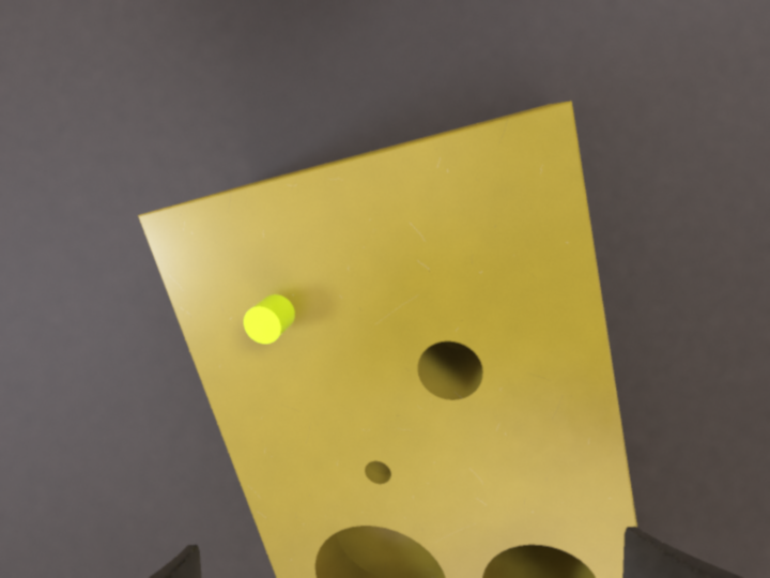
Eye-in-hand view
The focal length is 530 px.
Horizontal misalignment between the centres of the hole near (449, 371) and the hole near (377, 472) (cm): 5
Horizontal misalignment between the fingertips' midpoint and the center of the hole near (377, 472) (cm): 2
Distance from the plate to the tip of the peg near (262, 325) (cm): 1
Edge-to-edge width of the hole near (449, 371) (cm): 2
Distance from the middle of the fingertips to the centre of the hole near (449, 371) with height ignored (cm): 3
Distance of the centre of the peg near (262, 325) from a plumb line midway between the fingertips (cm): 7
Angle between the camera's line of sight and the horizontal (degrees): 67
